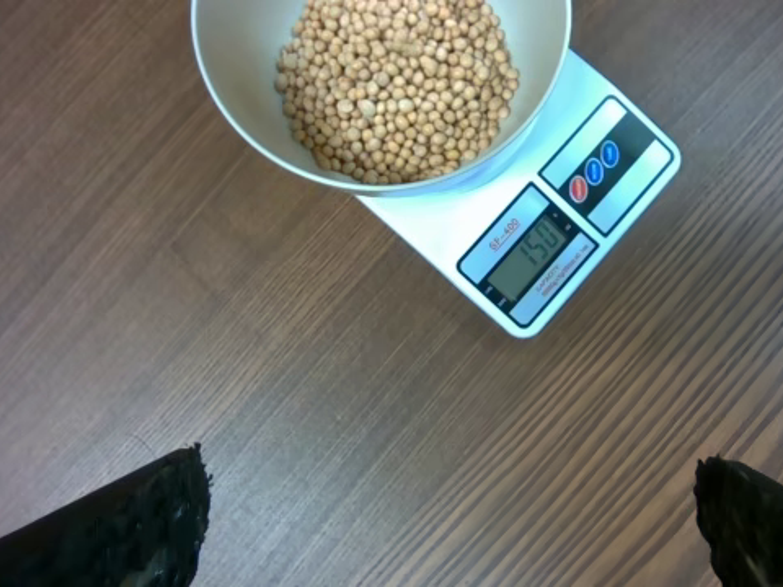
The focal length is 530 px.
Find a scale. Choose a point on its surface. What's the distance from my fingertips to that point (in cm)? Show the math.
Where the fingertips would meet: pixel (460, 482), depth ≈ 9.5 cm
Scale: pixel (517, 230), depth ≈ 30.4 cm
Forward = object depth - fingertip depth = 30.4 - 9.5 = 20.9 cm
Right of the fingertips ≈ 3.1 cm
Down from the fingertips ≈ -7.0 cm
Distance = √(forward² + right² + down²) = √(20.9² + 3.1² + (-7.0)²) = 22.3 cm
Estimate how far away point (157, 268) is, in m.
0.321
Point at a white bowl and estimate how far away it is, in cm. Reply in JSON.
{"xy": [242, 26], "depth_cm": 25.4}
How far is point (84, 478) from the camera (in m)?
0.308
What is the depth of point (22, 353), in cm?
31.6
